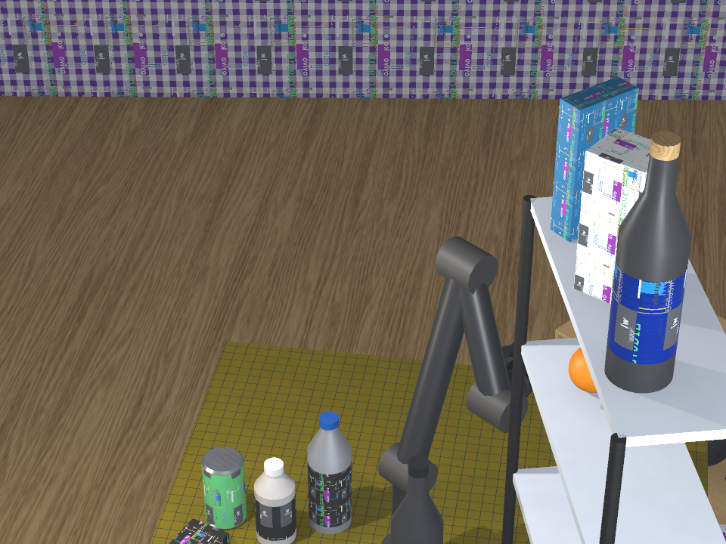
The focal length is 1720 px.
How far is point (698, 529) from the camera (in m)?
2.044
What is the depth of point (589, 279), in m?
2.023
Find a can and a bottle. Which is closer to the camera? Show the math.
Can: pixel (224, 487), depth ≈ 267.2 cm
Bottle: pixel (649, 278), depth ≈ 179.8 cm
Comparison: 179.8 < 267.2
Closer to the camera: bottle
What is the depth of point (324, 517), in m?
2.700
